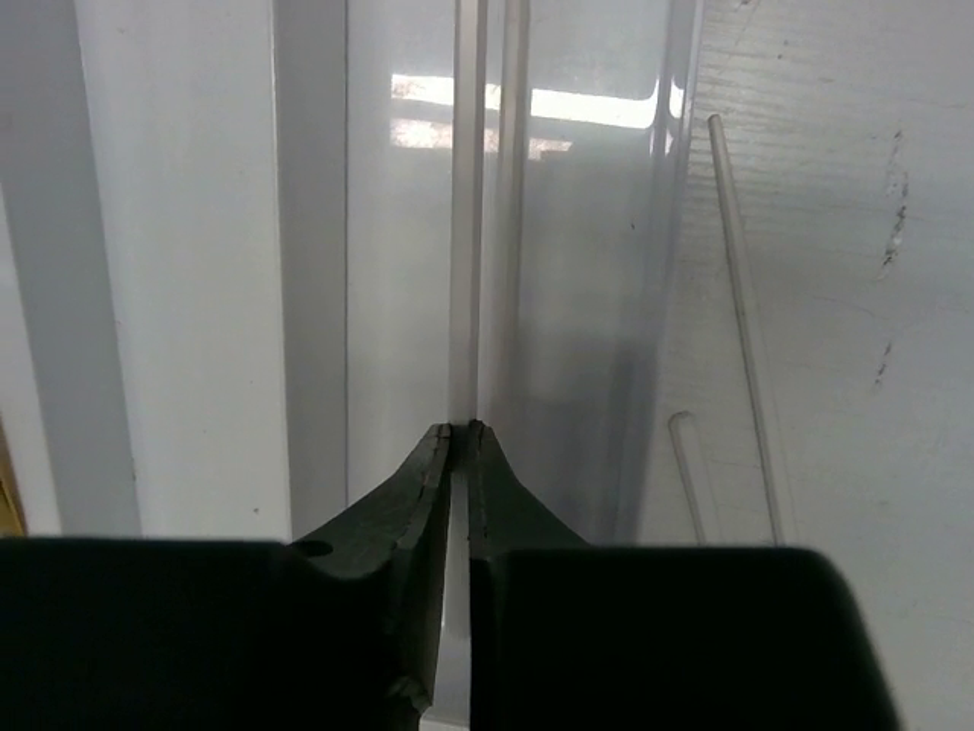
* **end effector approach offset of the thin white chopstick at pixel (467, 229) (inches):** 2
